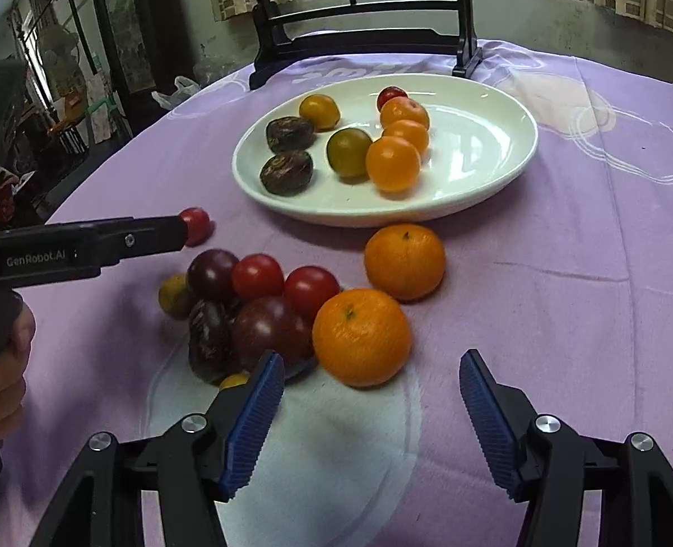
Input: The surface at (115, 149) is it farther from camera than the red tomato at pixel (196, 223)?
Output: yes
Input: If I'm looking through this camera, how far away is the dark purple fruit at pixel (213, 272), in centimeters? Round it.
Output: Close to 19 cm.
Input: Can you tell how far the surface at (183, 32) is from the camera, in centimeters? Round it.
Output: Looks like 124 cm.
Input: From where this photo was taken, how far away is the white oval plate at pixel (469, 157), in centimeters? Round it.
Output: The depth is 25 cm.
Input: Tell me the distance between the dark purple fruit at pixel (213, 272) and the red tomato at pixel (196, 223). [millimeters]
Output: Just about 81 mm.
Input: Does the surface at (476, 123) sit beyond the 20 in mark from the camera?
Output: no
